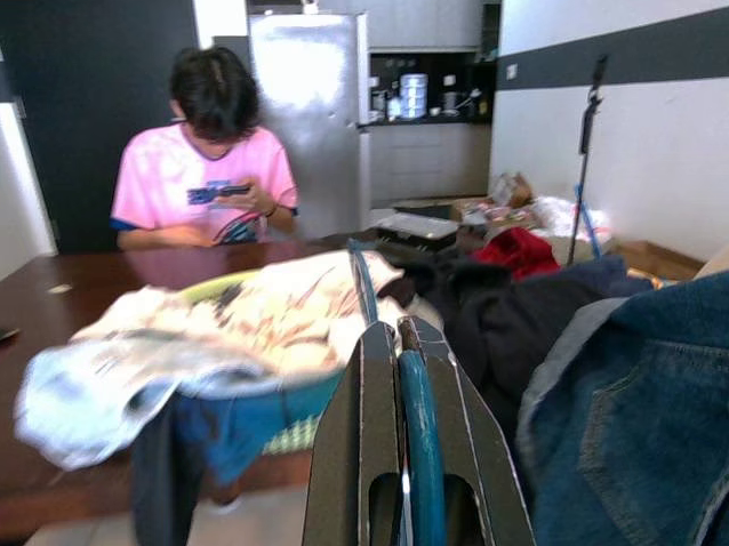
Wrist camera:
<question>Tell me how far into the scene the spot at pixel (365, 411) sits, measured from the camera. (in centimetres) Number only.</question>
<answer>7.6</answer>
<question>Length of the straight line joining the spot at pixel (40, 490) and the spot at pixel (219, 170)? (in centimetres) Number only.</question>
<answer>89.9</answer>
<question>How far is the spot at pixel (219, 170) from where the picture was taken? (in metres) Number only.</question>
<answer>1.178</answer>
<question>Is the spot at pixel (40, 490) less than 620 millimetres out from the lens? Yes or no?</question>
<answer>Yes.</answer>
